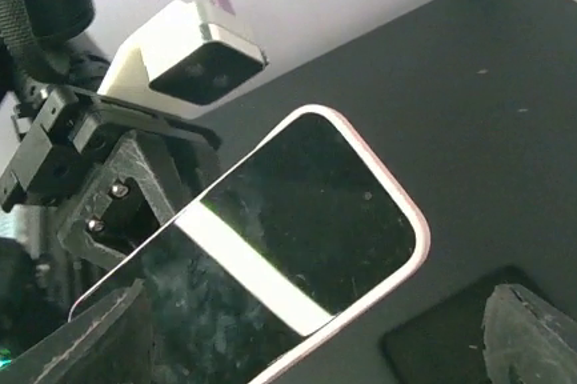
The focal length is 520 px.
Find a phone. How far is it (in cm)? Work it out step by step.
Position in the image: (299, 240)
Endpoints: (190, 202), (308, 352)
Span in the image = √((308 - 190)² + (352 - 202)²) = 191 px
Real span ≈ 7.3 cm
Depth = focal length · real span / span in the image = 520 · 7.3 / 191 = 19.9 cm
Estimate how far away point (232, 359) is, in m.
0.19
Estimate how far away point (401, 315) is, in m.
0.48
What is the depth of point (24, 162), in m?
0.23
